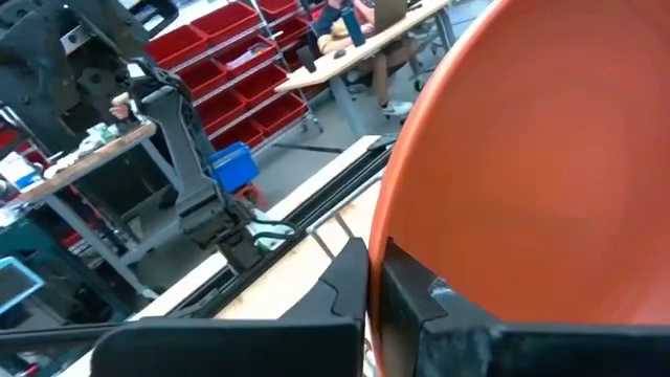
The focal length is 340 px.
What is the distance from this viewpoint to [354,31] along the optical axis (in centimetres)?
232.4

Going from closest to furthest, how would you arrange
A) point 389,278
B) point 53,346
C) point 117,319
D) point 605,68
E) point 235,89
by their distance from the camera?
point 389,278 → point 605,68 → point 53,346 → point 117,319 → point 235,89

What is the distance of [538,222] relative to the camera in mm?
131

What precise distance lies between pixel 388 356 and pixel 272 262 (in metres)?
0.482

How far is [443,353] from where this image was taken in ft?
0.168

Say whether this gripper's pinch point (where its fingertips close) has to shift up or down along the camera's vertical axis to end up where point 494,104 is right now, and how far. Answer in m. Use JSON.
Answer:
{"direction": "up", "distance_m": 0.046}

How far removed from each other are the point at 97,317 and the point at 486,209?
8.638ft

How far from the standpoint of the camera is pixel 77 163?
184.5cm

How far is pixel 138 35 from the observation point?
24.9 cm

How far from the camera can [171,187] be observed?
2.926m

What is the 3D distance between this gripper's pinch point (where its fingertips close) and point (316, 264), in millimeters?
397

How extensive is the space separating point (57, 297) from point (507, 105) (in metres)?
2.623

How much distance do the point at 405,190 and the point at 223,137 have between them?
3501 mm

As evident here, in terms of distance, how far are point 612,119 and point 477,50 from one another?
0.072 meters

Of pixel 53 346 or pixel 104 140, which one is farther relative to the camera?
pixel 104 140

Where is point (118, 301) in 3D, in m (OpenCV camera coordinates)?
(-1.372, 0.699, 2.102)

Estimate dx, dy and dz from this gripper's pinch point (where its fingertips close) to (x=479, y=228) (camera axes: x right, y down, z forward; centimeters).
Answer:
(4.2, -0.4, 1.5)

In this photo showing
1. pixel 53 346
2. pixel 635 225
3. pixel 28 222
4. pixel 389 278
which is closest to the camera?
pixel 389 278

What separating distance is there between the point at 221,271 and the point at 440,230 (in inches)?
20.31

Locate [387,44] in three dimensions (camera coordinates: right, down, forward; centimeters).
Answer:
(37.7, -108.3, 251.6)

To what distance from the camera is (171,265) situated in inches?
98.01

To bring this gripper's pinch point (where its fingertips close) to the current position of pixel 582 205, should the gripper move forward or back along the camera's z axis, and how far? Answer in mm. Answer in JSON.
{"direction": "forward", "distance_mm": 26}

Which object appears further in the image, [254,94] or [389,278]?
[254,94]

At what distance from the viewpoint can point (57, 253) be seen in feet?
6.297

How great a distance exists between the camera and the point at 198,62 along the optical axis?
3.143m

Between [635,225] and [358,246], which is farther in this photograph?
[635,225]

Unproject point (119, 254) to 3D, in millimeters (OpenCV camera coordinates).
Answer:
(-1418, 426, 2186)
